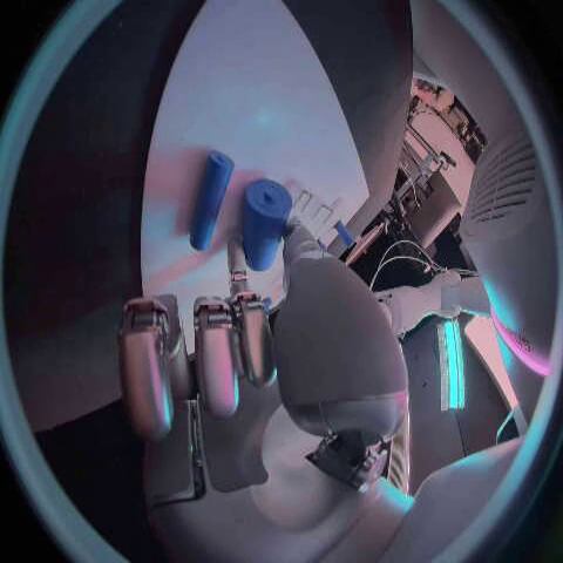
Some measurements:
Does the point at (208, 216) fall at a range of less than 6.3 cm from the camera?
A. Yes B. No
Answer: B. No
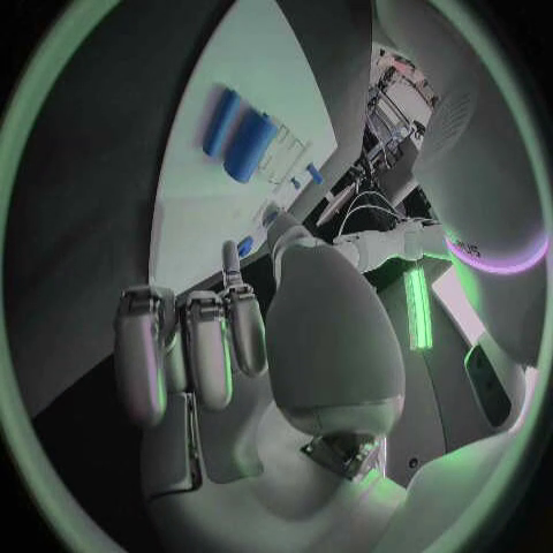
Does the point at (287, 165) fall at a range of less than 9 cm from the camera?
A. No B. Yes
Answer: A. No
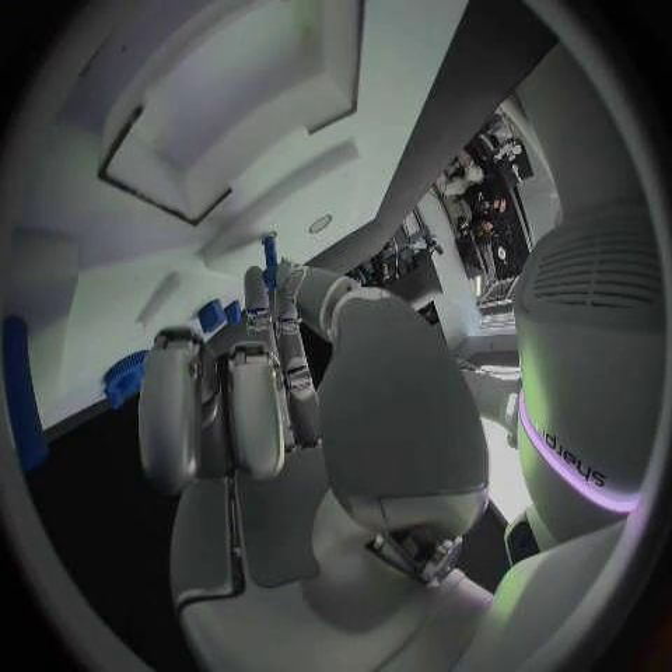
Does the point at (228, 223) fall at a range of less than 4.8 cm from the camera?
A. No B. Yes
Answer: A. No
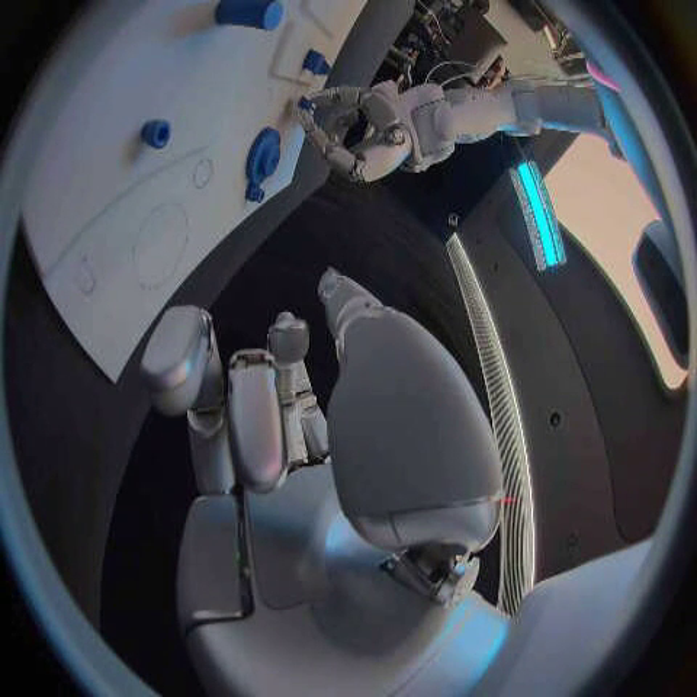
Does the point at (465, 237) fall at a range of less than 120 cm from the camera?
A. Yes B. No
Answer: B. No
